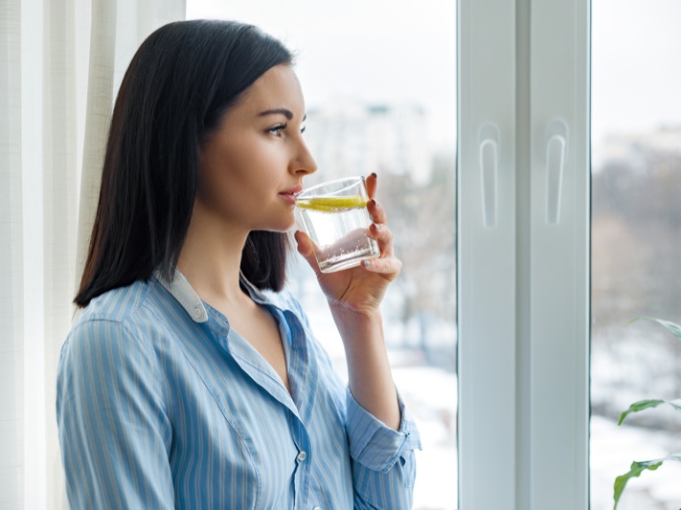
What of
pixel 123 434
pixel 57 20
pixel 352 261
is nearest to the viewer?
pixel 123 434

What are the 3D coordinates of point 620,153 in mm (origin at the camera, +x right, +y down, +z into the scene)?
(522, -190, 1356)

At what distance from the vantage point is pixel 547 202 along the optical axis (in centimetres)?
133

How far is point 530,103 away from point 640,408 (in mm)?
586

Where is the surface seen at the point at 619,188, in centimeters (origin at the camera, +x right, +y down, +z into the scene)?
(52, -12, 136)

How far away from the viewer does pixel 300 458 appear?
0.98 m

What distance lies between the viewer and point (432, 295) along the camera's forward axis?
58.6 inches

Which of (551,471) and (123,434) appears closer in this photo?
(123,434)

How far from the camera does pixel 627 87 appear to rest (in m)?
1.34

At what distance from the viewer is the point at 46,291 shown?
133 centimetres

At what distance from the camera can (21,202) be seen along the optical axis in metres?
1.31

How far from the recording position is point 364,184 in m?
1.06

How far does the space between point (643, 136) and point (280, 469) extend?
2.98 ft

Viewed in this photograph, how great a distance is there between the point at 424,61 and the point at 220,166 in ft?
2.10

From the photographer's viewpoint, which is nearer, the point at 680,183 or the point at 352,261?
the point at 352,261

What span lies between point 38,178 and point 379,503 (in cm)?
84

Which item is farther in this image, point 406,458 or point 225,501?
point 406,458

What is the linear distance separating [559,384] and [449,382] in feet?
0.76

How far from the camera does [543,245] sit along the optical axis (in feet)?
4.44

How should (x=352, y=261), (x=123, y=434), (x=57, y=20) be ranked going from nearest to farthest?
1. (x=123, y=434)
2. (x=352, y=261)
3. (x=57, y=20)

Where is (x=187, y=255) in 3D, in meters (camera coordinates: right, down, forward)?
(-0.21, 0.00, 1.00)

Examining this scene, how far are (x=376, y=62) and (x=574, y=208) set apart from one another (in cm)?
48

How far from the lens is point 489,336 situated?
4.57 feet
